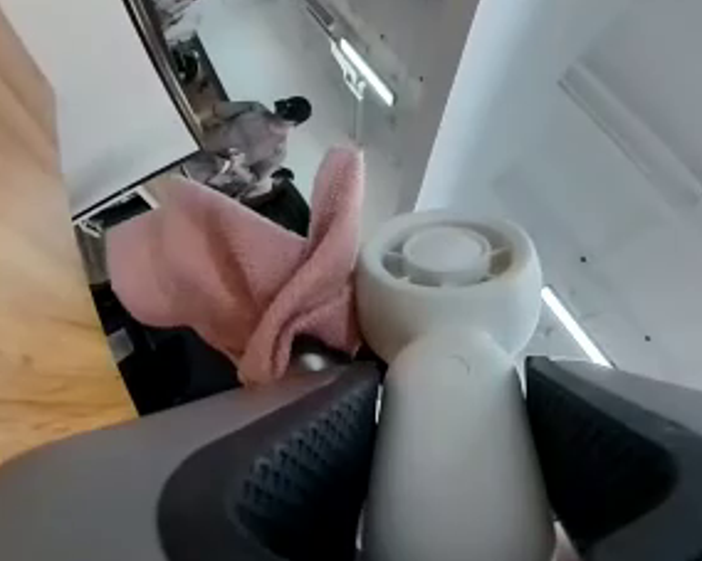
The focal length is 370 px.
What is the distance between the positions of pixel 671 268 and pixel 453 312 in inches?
138.42

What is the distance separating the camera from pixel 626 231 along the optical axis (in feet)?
8.805

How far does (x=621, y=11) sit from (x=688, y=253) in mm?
1980

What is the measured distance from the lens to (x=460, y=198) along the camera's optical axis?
3.638 meters

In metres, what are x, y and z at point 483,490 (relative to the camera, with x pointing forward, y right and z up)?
(0.078, 0.027, -0.048)

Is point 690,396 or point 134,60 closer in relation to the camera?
point 690,396

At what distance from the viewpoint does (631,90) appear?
193.4 cm

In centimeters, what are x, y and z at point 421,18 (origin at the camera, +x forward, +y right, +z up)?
(330.4, 64.9, 277.3)

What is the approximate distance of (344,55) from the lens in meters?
4.164

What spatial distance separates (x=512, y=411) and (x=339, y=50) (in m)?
5.047

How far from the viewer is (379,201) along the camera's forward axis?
4.888 metres

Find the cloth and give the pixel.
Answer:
(238, 270)

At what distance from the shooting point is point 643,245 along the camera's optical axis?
2595 mm

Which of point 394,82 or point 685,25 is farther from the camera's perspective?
point 394,82

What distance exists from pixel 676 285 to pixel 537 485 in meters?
3.630

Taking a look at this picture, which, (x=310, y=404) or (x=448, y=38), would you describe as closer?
(x=310, y=404)

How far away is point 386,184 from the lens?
487.7 cm

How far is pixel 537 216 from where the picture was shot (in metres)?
3.641
